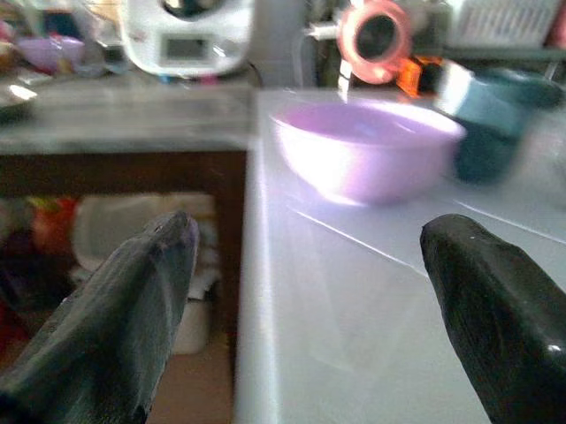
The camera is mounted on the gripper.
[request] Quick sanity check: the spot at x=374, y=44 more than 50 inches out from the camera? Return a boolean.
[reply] False
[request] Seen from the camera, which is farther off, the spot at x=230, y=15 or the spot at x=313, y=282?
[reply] The spot at x=230, y=15
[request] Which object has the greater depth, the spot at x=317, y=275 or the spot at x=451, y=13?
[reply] The spot at x=451, y=13
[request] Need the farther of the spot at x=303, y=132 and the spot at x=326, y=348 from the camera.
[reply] The spot at x=303, y=132
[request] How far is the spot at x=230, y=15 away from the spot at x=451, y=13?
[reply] 18.1 inches
